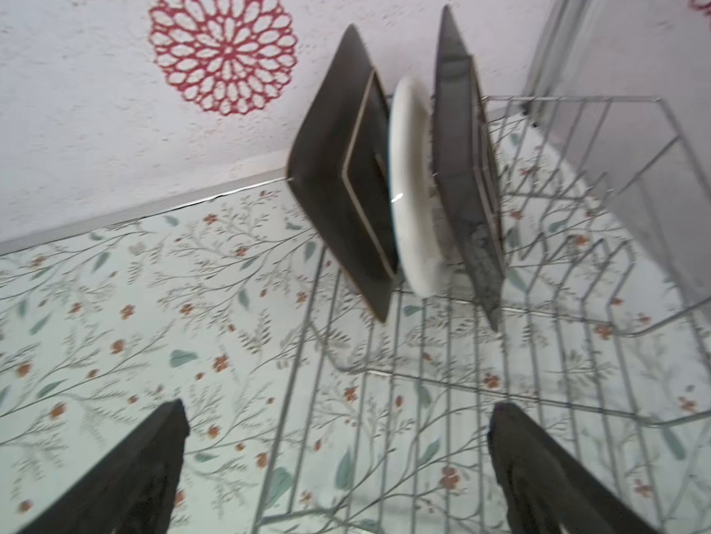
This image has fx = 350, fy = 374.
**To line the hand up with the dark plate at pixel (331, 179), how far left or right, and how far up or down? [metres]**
Just 0.003 metres to the left and 0.007 metres up.

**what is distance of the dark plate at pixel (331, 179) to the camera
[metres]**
Around 0.235 metres.

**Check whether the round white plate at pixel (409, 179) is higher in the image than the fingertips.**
Yes.

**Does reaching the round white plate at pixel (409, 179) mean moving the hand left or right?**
Right for the round white plate at pixel (409, 179).

